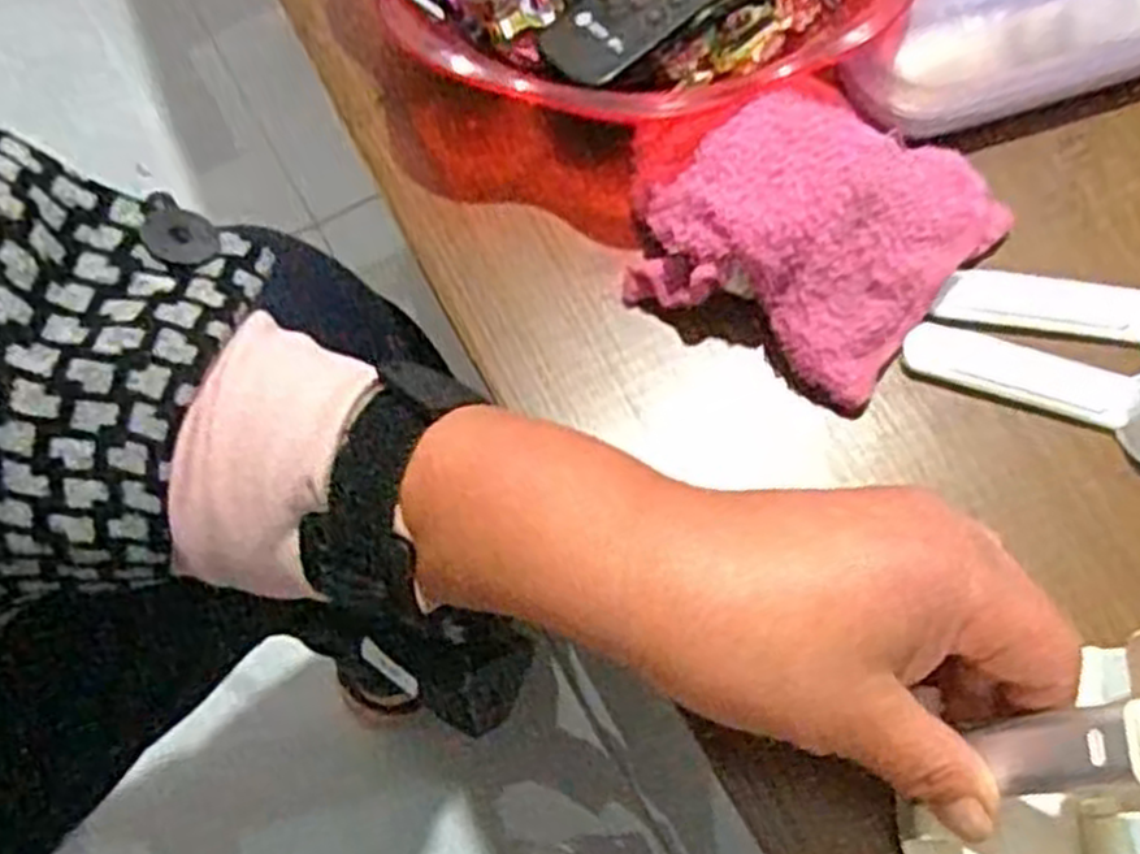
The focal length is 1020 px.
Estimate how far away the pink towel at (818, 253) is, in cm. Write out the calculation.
Edges: (657, 186), (918, 325)
Actual size ~ 9.9 cm
Size in pixels = sqrt((918 - 657)**2 + (325 - 186)**2) = 296 px
Distance = focal length * actual size / size in pixels = 1020 * 9.9 / 296 = 34.1 cm
